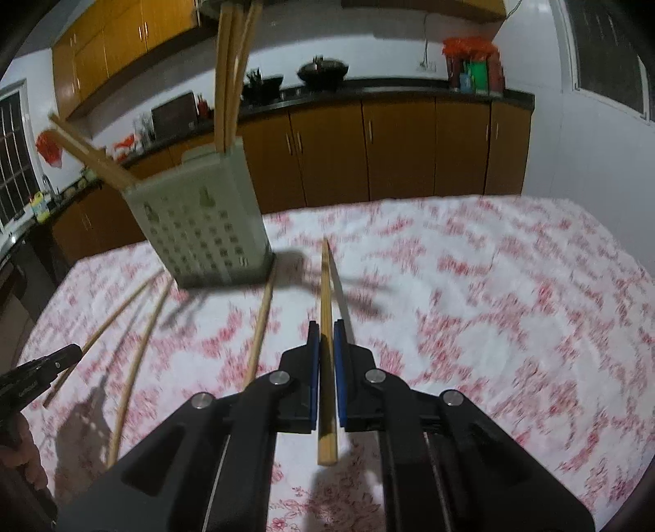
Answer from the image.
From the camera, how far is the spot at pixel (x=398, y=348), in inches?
Around 7.4 inches

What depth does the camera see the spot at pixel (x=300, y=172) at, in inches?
Around 53.0 inches

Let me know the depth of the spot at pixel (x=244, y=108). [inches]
Around 50.1 inches

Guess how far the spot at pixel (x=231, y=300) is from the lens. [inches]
Around 10.1 inches

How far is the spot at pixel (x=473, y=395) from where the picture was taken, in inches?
Around 5.6 inches

